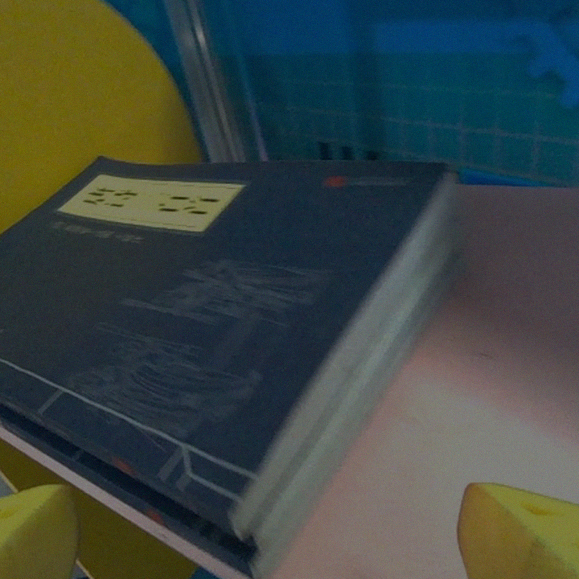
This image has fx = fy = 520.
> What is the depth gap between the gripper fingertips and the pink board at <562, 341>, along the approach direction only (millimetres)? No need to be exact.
60
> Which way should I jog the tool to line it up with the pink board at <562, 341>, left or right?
right
